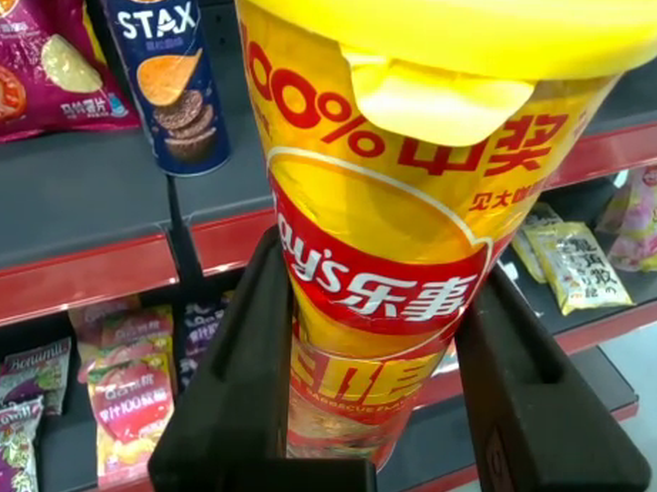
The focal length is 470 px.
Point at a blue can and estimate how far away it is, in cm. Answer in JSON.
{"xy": [156, 30], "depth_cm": 30.7}
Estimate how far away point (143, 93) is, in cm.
34.0
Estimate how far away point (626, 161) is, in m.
0.440
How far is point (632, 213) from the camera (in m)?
0.776
